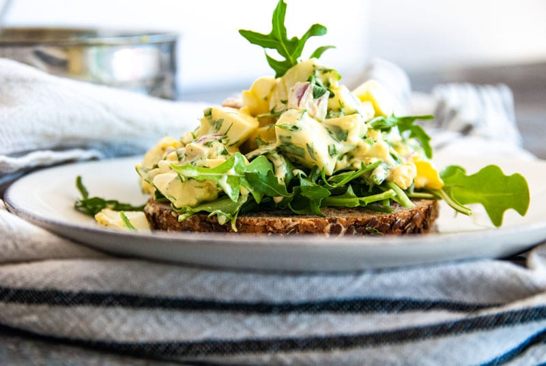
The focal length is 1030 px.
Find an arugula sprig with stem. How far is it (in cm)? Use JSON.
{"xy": [98, 202], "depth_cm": 42.5}
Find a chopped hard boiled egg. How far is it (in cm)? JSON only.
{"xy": [123, 220], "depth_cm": 39.0}
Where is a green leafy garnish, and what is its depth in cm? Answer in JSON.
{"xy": [485, 191], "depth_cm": 42.1}
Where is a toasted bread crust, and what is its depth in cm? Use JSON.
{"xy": [304, 221], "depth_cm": 36.9}
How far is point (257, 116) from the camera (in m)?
0.39
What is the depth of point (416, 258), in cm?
31.2
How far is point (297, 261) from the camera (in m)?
0.30
